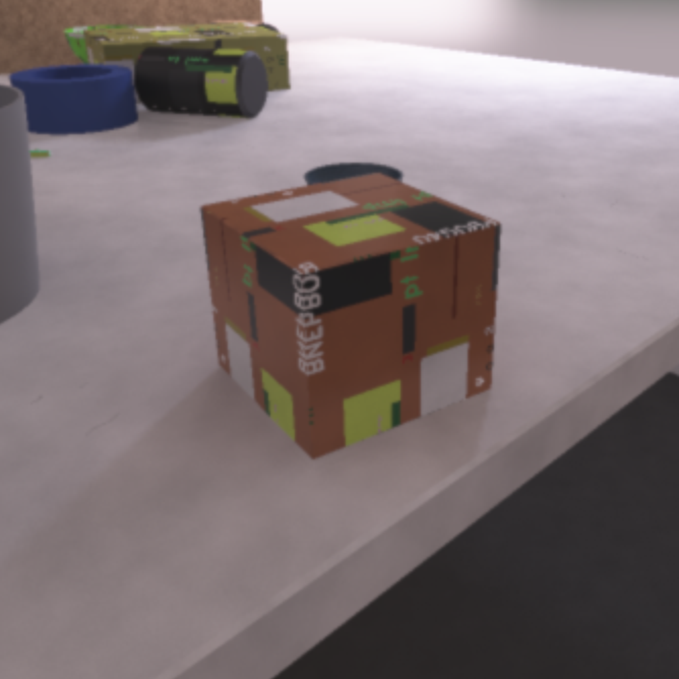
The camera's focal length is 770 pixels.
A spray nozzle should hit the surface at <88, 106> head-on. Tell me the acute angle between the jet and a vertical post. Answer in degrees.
90°

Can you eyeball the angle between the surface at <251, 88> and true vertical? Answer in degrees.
0°

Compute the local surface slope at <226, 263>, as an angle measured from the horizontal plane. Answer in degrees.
90°

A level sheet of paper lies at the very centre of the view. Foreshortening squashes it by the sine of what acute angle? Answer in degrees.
28°

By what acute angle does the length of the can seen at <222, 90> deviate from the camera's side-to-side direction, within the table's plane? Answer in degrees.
21°

